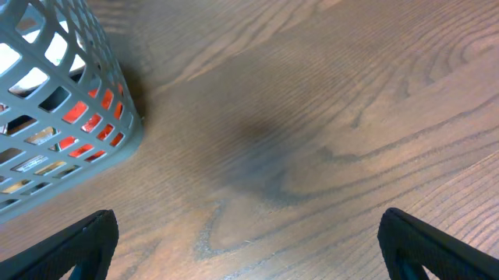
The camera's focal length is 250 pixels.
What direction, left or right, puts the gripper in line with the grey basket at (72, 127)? left
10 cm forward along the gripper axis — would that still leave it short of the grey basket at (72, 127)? yes
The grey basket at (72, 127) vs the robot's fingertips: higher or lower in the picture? higher
